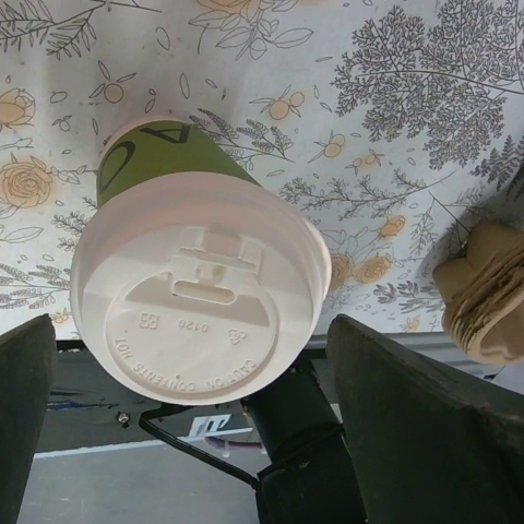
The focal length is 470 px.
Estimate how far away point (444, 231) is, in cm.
36.0
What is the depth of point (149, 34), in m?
0.212
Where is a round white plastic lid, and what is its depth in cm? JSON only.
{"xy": [200, 273], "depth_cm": 12.7}
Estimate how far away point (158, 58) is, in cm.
22.0
